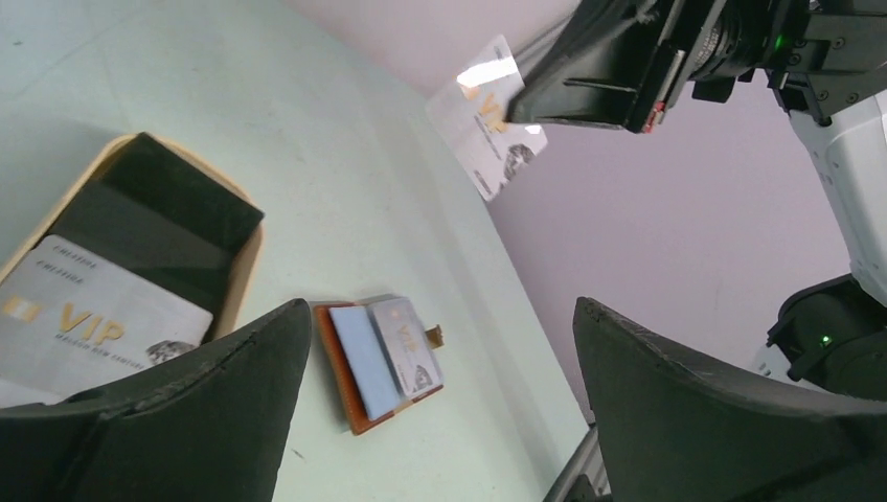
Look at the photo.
A hand reaching in from which edge of the photo is more likely to knock the white VIP card at pixel (96, 324), right or left?
(A) right
(B) left
(B)

If the white VIP card at pixel (96, 324) were nudged toward the picture's centre line, which way would it travel, right or left?
(A) right
(B) left
(A)

